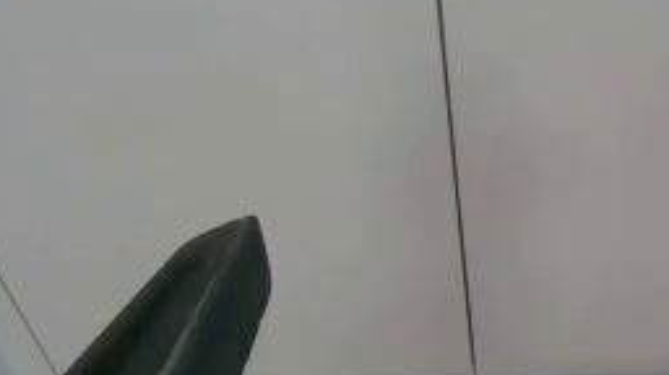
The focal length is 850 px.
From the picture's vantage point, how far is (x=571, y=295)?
0.71 meters

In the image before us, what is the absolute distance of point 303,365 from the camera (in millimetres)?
790

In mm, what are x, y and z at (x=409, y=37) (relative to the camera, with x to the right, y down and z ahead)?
(53, -100, 583)

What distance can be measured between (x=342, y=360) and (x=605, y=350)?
0.800 ft

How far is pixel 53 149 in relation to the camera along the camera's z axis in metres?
0.67

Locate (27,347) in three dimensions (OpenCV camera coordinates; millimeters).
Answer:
(-260, 141, 799)

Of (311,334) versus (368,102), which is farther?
(311,334)

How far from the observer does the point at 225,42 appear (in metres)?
0.60

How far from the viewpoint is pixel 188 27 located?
599mm

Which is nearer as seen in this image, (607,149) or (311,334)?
(607,149)

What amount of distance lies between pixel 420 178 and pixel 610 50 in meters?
0.17

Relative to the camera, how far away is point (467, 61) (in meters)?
0.59

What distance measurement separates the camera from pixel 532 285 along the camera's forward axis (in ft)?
2.32

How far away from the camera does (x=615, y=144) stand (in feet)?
2.01

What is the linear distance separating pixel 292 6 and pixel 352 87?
0.07m

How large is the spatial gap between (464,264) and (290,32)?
0.24m

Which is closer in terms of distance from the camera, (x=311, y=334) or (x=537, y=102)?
(x=537, y=102)

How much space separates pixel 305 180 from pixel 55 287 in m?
0.24

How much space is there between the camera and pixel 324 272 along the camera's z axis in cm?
71.9

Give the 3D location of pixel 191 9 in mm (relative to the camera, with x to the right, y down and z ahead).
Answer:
(-86, -113, 591)

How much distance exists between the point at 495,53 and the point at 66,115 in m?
0.30
